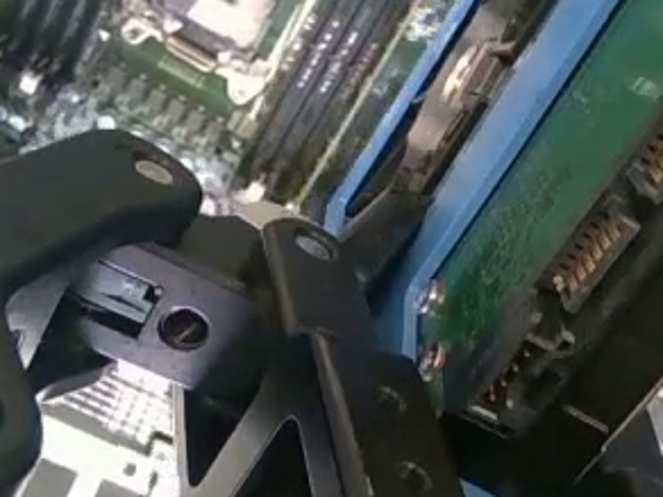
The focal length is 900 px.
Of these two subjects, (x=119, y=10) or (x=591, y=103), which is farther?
(x=119, y=10)

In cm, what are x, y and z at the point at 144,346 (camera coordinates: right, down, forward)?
(-2.3, 1.2, 11.3)

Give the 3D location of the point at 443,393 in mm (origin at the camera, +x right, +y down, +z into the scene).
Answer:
(14, 18, 113)

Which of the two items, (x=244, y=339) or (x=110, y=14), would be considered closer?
(x=244, y=339)

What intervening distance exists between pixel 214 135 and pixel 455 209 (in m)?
0.34

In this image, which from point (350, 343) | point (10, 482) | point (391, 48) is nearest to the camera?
point (10, 482)

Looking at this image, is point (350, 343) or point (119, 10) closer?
point (350, 343)

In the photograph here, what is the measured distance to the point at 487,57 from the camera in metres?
0.16

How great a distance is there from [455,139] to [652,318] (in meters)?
0.06

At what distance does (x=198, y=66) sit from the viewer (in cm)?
44.5

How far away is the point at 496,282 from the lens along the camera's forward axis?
11.5 centimetres

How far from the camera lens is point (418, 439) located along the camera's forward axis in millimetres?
87

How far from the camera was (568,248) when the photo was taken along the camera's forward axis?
10.3 centimetres

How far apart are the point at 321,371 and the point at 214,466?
0.02 meters

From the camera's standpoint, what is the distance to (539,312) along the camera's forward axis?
0.10 m

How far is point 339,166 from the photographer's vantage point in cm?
46.5

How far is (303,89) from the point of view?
1.472 feet

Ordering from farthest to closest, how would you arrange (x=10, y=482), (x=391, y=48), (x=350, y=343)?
(x=391, y=48), (x=350, y=343), (x=10, y=482)

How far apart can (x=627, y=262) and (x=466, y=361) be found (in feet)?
0.08

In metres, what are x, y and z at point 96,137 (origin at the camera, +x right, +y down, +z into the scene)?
(-0.029, -0.014, 0.115)

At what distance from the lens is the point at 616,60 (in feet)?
0.36

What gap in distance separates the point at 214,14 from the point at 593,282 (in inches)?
14.32
